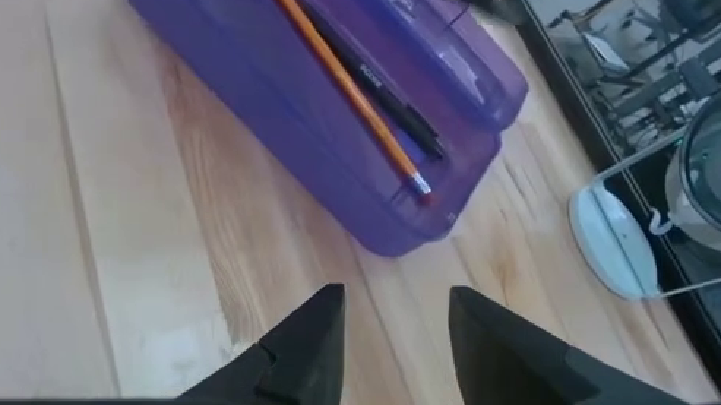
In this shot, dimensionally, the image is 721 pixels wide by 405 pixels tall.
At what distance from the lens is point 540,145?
432 mm

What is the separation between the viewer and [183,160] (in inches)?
8.68

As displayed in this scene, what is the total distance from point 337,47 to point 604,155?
305 millimetres

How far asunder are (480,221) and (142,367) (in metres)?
0.23

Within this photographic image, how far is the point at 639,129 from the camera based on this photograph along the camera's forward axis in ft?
10.19

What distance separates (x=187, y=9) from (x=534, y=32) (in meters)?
0.41

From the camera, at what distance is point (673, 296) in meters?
0.42

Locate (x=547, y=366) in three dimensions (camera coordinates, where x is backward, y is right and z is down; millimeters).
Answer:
(-67, 27, 23)

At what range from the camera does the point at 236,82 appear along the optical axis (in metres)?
0.23

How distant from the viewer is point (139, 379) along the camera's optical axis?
16.8cm

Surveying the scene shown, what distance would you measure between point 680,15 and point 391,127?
11.516 ft

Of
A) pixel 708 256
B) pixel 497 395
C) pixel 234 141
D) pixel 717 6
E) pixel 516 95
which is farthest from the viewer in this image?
pixel 717 6

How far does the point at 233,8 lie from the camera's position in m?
0.29

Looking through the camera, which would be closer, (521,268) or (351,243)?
(351,243)

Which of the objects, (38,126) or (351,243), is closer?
(38,126)

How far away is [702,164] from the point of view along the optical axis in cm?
31.0

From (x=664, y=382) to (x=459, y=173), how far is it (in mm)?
237

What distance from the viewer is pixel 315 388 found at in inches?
2.62

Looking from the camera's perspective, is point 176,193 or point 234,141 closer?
point 176,193

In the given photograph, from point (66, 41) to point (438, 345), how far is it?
0.23 meters

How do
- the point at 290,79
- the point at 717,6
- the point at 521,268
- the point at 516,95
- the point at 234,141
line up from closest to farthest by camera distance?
the point at 234,141, the point at 290,79, the point at 521,268, the point at 516,95, the point at 717,6

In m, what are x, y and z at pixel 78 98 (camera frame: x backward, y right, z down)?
(-0.206, -0.123, -0.045)

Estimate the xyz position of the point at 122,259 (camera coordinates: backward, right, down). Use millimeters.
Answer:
(-184, -94, 23)
